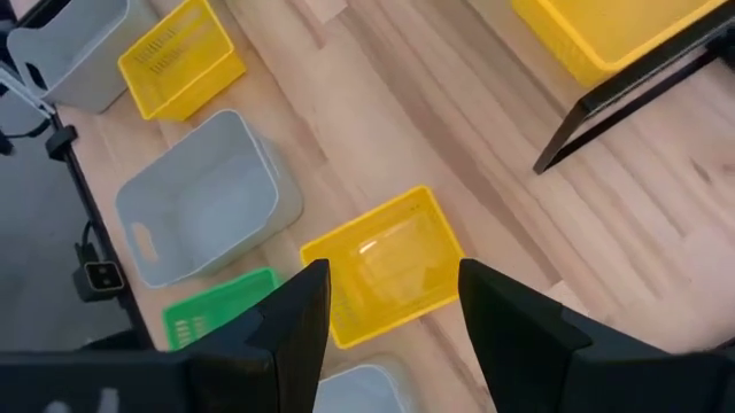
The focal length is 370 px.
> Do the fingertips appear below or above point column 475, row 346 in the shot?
In the shot, the fingertips are above point column 475, row 346.
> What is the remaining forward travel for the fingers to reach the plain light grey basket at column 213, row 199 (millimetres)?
378 millimetres along the approach axis.
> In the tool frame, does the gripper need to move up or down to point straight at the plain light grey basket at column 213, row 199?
It's down.
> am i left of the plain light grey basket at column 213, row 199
no
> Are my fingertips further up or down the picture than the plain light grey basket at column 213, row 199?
The fingertips are further down in the picture.
